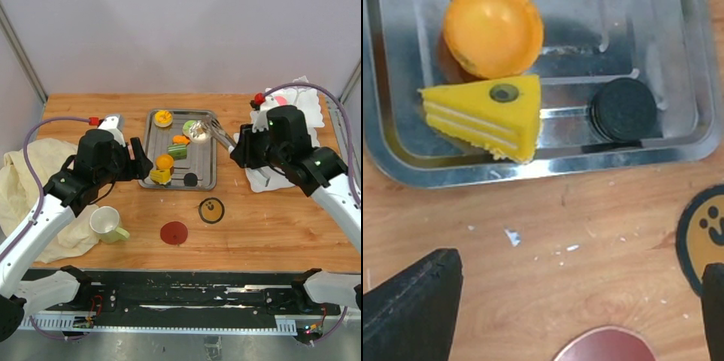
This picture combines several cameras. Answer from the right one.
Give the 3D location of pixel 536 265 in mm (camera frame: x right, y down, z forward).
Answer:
(-4, 57, 374)

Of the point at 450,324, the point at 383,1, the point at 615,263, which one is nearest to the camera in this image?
the point at 450,324

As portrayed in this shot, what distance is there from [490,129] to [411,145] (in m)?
0.057

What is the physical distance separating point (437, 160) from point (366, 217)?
5.6 centimetres

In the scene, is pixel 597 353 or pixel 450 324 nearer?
pixel 450 324

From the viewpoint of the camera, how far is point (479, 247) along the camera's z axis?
14.35 inches

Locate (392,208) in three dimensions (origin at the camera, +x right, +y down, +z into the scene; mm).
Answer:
(-93, 18, 353)

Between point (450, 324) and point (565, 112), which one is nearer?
point (450, 324)

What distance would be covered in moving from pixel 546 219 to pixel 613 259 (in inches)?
2.19

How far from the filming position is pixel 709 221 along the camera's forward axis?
41.6 centimetres

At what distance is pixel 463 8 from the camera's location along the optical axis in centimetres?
34.9

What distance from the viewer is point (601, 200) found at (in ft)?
1.290

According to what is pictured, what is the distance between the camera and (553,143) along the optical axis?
0.387 metres

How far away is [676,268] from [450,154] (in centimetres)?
18.0

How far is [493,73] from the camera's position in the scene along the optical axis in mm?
354

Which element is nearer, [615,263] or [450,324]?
[450,324]

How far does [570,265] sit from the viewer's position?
38.1cm

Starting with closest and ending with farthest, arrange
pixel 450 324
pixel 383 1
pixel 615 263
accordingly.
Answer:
pixel 450 324 → pixel 383 1 → pixel 615 263

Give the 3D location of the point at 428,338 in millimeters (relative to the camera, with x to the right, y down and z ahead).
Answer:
(-25, 34, 121)

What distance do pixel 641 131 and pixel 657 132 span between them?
0.92 inches

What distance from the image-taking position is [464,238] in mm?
363

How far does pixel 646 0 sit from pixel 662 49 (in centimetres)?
3.9

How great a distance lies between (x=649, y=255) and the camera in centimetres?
39.9
